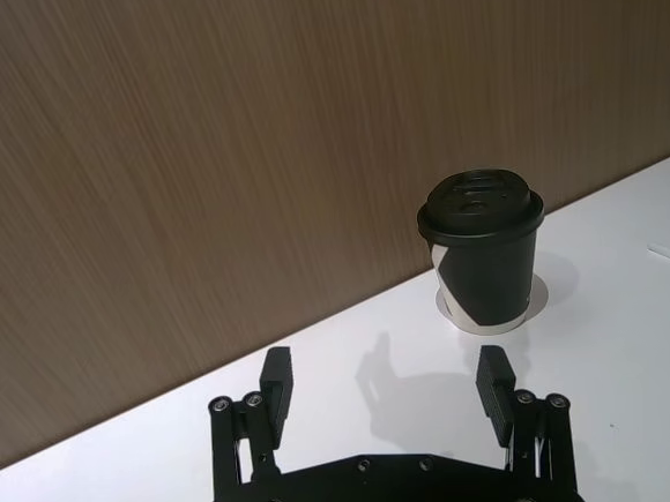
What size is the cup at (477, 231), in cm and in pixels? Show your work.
Real size ≈ 12.5 cm
Opposite edges: (461, 327), (488, 168)
Apparent size = √((488 − 461)² + (327 − 168)²) = 161 px
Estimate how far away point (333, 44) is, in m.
0.336
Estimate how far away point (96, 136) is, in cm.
29.1
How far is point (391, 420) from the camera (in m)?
0.303
